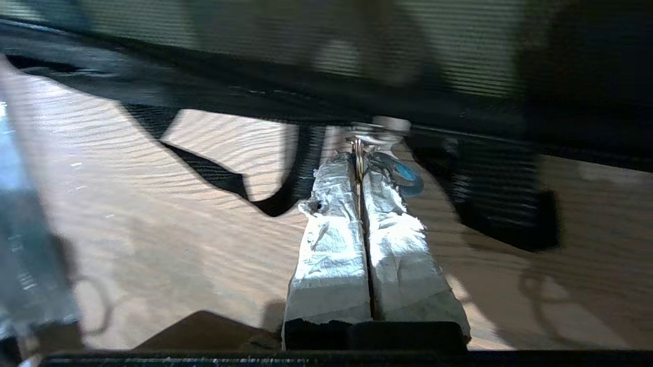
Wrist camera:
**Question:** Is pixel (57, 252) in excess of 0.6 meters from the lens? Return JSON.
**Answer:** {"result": false}

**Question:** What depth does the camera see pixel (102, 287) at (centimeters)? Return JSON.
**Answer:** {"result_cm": 43.0}

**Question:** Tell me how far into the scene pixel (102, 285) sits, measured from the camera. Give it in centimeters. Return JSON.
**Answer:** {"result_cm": 42.9}

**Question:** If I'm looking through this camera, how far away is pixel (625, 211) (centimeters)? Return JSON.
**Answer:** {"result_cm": 21.1}

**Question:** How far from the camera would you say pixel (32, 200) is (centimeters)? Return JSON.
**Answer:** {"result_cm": 39.3}

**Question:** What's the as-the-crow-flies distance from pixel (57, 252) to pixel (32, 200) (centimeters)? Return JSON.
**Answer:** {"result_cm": 7.2}

